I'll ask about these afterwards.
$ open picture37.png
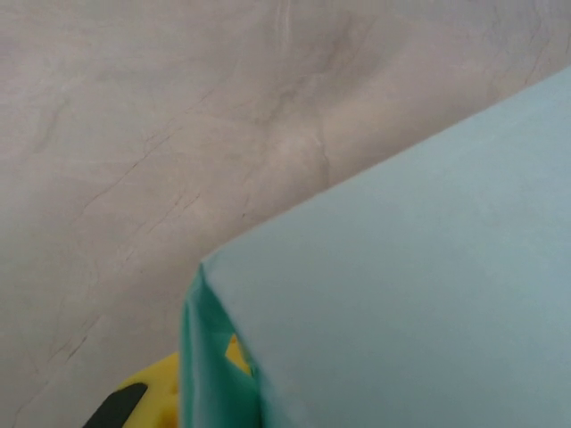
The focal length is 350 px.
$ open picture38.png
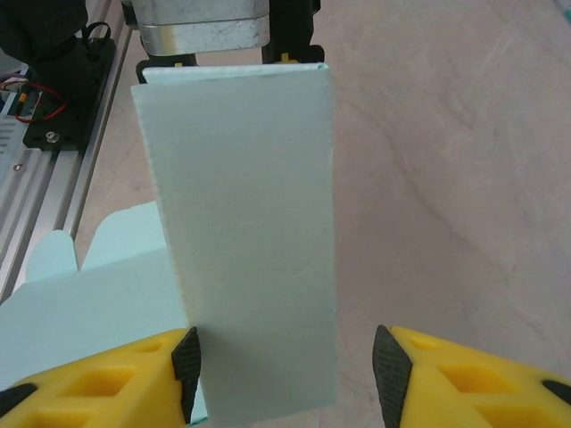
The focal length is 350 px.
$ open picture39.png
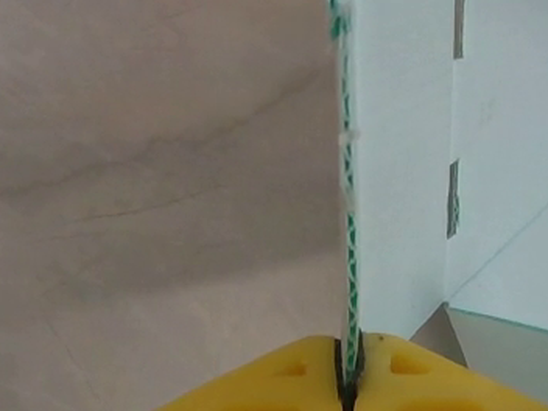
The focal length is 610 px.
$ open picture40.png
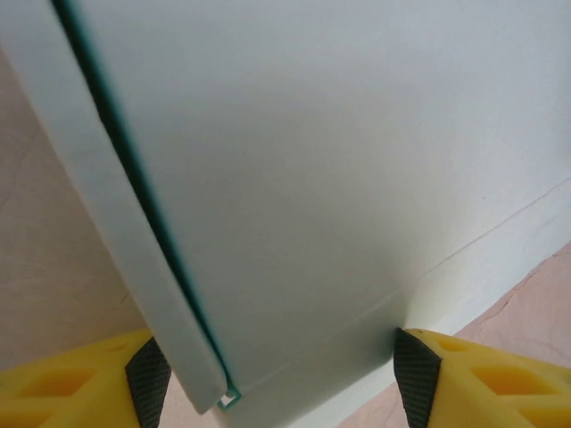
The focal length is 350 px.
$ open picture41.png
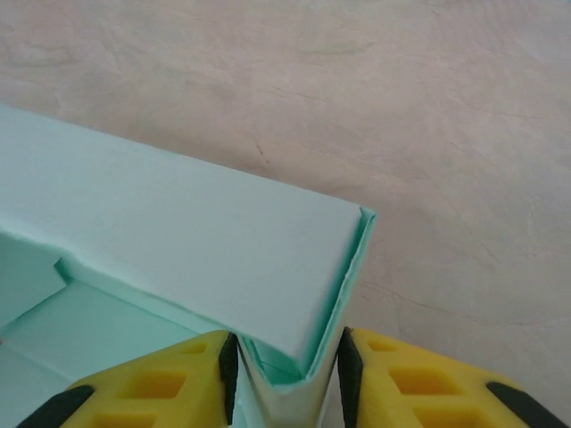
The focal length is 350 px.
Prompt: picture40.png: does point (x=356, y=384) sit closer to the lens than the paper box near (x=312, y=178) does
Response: No

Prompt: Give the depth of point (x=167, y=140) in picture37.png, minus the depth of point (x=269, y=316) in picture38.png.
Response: 86 millimeters

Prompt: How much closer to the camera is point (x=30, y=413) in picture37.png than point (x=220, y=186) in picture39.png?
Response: 68 millimeters

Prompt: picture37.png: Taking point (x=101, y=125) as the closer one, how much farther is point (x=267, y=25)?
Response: Approximately 72 millimeters

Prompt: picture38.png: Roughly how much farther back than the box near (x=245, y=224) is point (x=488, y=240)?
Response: Approximately 288 millimeters

